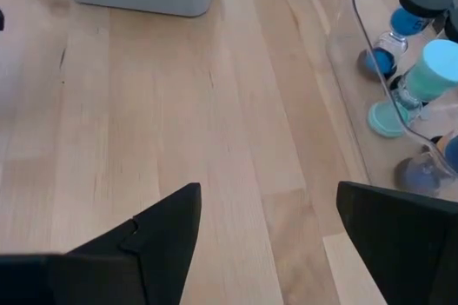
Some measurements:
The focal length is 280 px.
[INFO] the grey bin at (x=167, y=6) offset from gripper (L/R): 109mm to the left
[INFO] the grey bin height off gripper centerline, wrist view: 97mm up
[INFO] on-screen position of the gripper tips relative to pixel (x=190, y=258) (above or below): above
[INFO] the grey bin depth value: 348mm
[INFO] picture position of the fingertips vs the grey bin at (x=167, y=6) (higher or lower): lower
